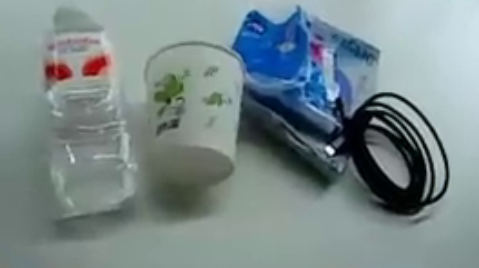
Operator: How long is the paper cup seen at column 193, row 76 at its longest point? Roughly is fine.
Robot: 4 inches
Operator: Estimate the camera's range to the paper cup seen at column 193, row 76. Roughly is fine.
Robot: 9 inches
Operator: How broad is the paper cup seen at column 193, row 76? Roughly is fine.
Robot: 2 inches
